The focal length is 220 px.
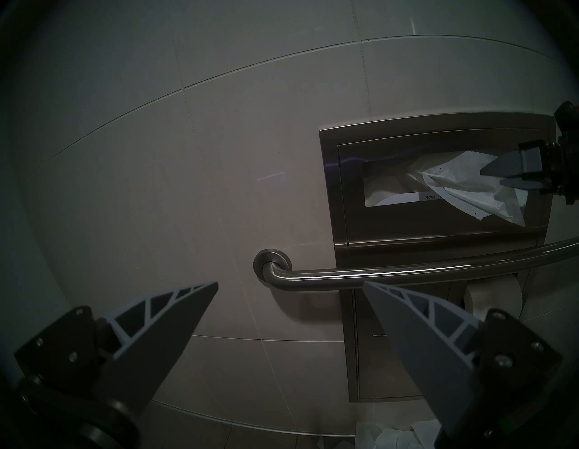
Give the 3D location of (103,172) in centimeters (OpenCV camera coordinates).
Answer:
(-43.3, -12.4, 44.9)

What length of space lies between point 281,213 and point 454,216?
31.2cm

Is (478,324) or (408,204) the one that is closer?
(478,324)

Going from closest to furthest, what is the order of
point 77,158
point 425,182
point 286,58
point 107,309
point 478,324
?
point 478,324
point 286,58
point 425,182
point 77,158
point 107,309

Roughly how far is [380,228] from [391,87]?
9.02 inches

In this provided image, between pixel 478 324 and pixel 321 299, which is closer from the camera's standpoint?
pixel 478 324

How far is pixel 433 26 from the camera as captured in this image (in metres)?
0.247

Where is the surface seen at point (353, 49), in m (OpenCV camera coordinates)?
(0.095, -0.257, 0.286)

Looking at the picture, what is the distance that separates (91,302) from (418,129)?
109.4 cm

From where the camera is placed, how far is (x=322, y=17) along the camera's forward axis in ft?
0.899

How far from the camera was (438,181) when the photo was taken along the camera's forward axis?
34.2cm

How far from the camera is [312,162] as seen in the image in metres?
0.364

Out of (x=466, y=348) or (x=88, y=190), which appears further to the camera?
(x=88, y=190)

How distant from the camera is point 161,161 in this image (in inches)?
16.15

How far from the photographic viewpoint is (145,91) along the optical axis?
0.359 metres

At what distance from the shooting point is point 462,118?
0.288m

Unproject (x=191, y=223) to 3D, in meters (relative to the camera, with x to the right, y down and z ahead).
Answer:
(-0.207, -0.003, 0.457)

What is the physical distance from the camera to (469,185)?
321mm

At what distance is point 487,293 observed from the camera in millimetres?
364

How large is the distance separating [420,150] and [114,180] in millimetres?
616

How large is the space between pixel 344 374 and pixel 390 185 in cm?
52.5

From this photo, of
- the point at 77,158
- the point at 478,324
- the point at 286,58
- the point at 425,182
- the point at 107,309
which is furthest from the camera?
the point at 107,309

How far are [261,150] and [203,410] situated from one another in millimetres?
1166
